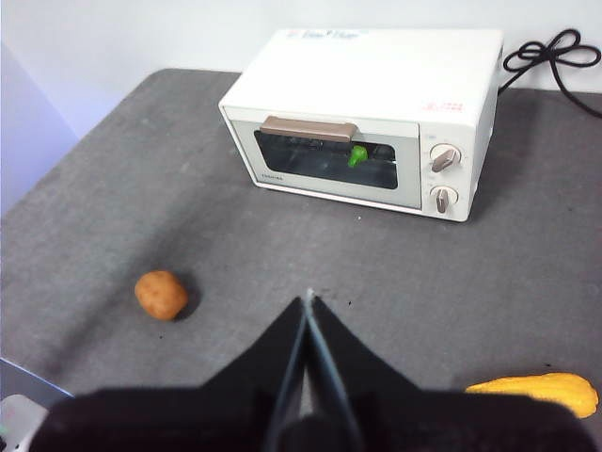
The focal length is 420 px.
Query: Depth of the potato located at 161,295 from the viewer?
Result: roughly 60.8cm
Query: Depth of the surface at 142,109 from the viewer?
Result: roughly 104.3cm
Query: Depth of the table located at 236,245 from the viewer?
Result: roughly 70.4cm
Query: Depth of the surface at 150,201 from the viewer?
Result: roughly 81.9cm
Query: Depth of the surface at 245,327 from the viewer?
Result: roughly 60.7cm
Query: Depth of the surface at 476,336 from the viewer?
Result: roughly 53.1cm
